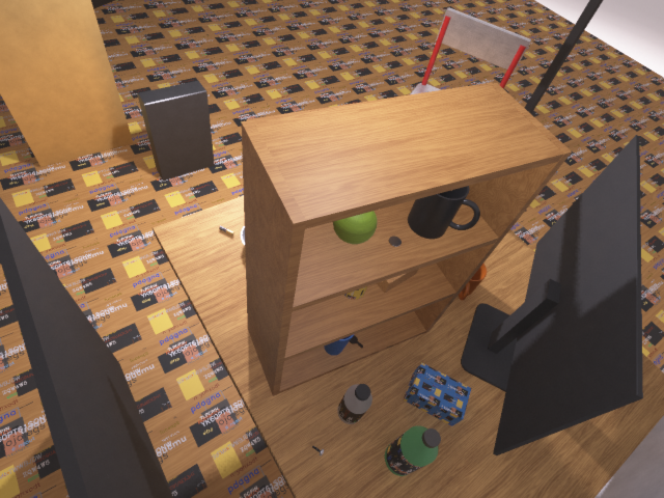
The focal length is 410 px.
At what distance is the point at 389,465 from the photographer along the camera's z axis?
2.788 ft

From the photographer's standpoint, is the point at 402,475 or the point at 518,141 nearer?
the point at 518,141

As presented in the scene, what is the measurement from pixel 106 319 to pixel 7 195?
87.9cm

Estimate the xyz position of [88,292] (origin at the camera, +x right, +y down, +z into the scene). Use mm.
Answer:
(-1033, 183, 1734)

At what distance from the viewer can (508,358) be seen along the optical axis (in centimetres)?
105.0

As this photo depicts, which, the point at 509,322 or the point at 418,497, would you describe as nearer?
the point at 418,497

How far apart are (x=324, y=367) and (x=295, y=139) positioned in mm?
608

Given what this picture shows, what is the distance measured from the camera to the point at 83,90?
6.351 ft

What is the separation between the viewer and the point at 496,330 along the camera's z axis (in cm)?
105.7

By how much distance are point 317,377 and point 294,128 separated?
62.4 cm

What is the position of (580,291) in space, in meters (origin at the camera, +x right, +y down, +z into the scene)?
(0.471, 0.080, 0.774)

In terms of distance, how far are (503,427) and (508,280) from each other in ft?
1.682

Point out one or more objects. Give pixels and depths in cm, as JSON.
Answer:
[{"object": "monitor", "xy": [571, 316], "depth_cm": 76.1}, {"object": "bottle", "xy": [412, 450], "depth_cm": 74.4}, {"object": "mug", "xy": [440, 213], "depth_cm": 66.0}]

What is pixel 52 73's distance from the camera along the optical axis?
1.808 meters

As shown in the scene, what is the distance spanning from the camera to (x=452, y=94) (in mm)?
633

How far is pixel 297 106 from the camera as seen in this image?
2725 mm

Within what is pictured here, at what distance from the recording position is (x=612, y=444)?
968 millimetres

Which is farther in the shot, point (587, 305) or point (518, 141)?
point (587, 305)
